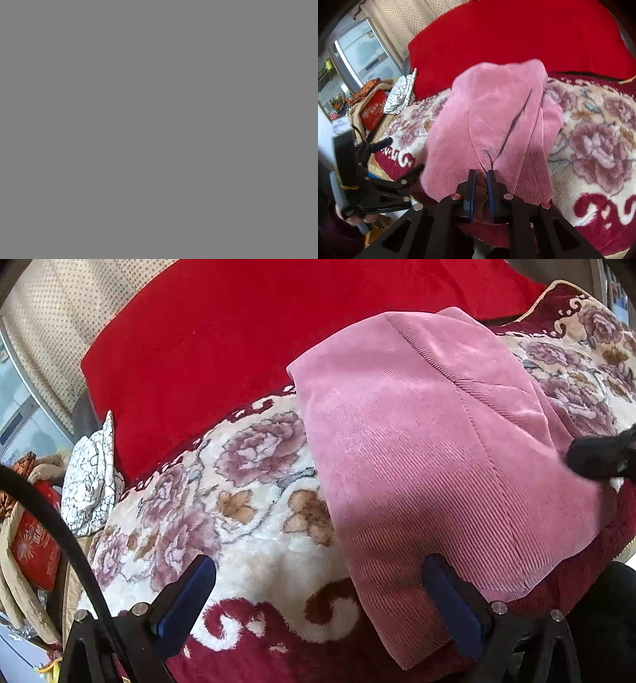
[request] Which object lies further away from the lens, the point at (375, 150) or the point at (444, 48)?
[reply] the point at (444, 48)
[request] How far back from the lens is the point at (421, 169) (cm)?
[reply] around 16.9 centimeters
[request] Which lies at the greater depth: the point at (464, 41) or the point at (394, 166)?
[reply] the point at (464, 41)
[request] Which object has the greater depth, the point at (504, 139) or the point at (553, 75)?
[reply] the point at (553, 75)
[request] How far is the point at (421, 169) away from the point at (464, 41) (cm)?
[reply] around 60.1 centimeters
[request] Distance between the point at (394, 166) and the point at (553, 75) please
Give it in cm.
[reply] around 59.6 centimeters
